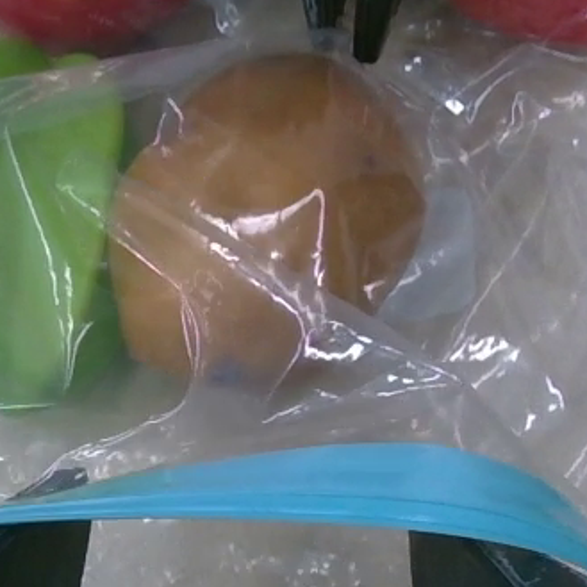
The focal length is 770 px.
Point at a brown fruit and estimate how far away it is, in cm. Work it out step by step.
Location: (272, 206)
Opposite edges: (145, 363), (376, 93)
Size in the image = √((376 − 145)² + (363 − 93)²) = 355 px
Real size ≈ 8.1 cm
Distance = focal length × real size / size in the image = 770 × 8.1 / 355 = 17.6 cm
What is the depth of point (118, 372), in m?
0.177
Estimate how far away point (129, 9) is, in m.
0.199
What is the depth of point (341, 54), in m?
0.179
